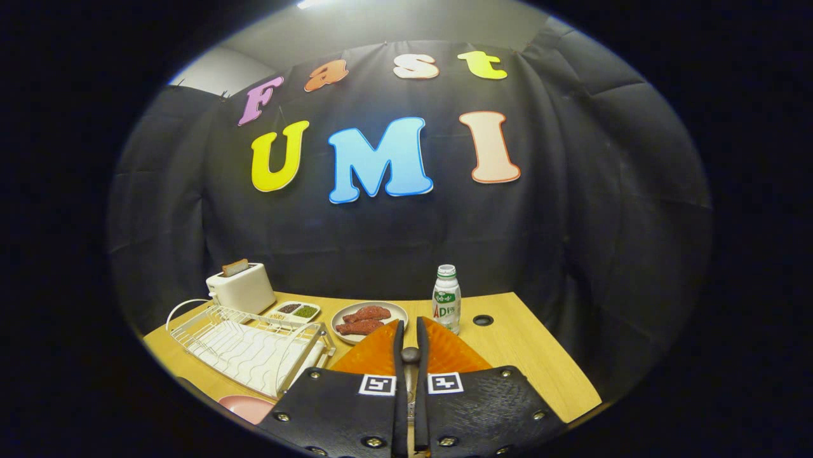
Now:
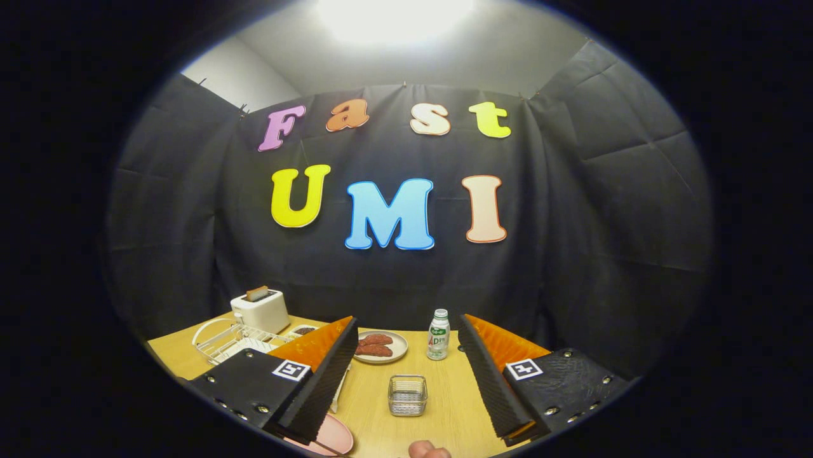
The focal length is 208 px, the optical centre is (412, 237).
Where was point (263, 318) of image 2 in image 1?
[240, 295]
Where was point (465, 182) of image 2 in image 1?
[463, 118]
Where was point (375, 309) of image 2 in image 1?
[370, 274]
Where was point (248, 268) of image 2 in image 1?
[233, 245]
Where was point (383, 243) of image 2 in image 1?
[372, 191]
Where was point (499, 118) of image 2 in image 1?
[492, 63]
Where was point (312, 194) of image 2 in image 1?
[291, 152]
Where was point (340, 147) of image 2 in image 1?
[319, 103]
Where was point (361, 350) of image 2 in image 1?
[349, 328]
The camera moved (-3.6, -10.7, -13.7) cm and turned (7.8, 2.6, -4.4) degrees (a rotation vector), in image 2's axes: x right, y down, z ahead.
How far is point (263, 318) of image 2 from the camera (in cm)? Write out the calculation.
Match in image 1: (240, 295)
Lens distortion: too large to triangulate
Depth ≈ 51.2 cm
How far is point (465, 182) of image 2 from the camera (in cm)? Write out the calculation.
Match in image 1: (463, 118)
Lens distortion: too large to triangulate
Depth ≈ 77.2 cm
